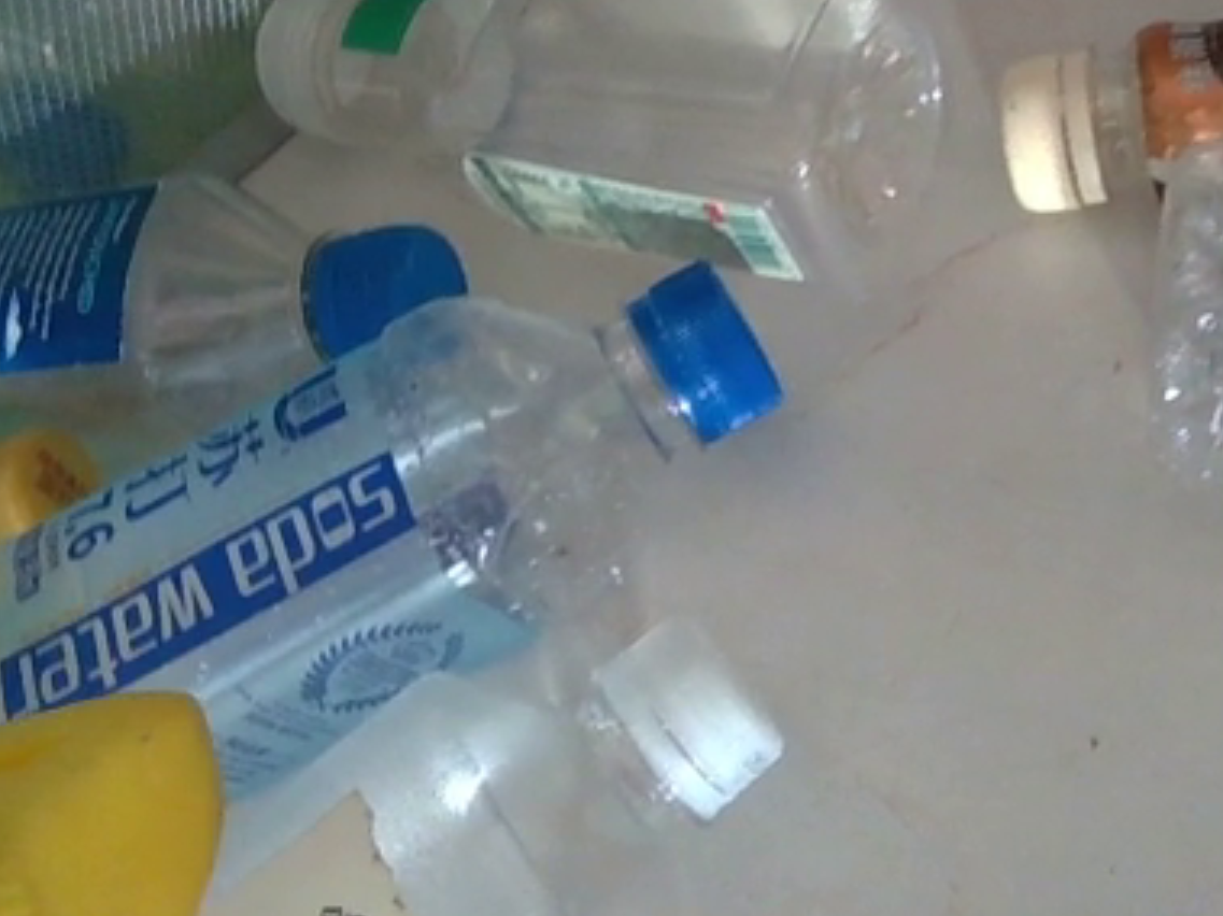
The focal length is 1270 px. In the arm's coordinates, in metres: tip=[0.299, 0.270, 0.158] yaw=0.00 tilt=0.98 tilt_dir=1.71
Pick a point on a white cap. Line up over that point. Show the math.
White cap: at (701, 733)
Going straight down, the gripper lands at: (988, 900)
Gap right in the picture ≈ -0.041 m
Gap up in the picture ≈ 0.022 m
Picture right, in the arm's axes = (cos(yaw), sin(yaw)) = (cos(0.00), sin(0.00)) = (1.000, 0.000)
Picture up, in the arm's axes = (-sin(yaw), cos(yaw)) = (0.000, 1.000)
Move = gap right × picture right + gap up × picture up = -0.041 × (1.000, 0.000) + 0.022 × (0.000, 1.000) = (-0.041, 0.022) m
New position = tip + move = (0.299, 0.270) + (-0.041, 0.022) = (0.258, 0.292) m
Distance to move = √((-0.041)² + 0.022²) = 0.047 m
Lined up before moving (within 0.02 m)? 0.047 ≥ 0.02, so no
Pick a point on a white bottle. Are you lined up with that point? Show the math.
White bottle: at (637, 95)
Going straight down, the gripper lands at: (988, 900)
Gap right in the picture ≈ -0.053 m
Gap up in the picture ≈ 0.136 m
Picture right, in the arm's axes = (cos(yaw), sin(yaw)) = (cos(0.00), sin(0.00)) = (1.000, 0.000)
Picture up, in the arm's axes = (-sin(yaw), cos(yaw)) = (0.000, 1.000)
Move = gap right × picture right + gap up × picture up = -0.053 × (1.000, 0.000) + 0.136 × (0.000, 1.000) = (-0.053, 0.136) m
New position = tip + move = (0.299, 0.270) + (-0.053, 0.136) = (0.246, 0.406) m
Distance to move = √((-0.053)² + 0.136²) = 0.146 m
Lined up (within 0.02 m)? 0.146 ≥ 0.02, so no
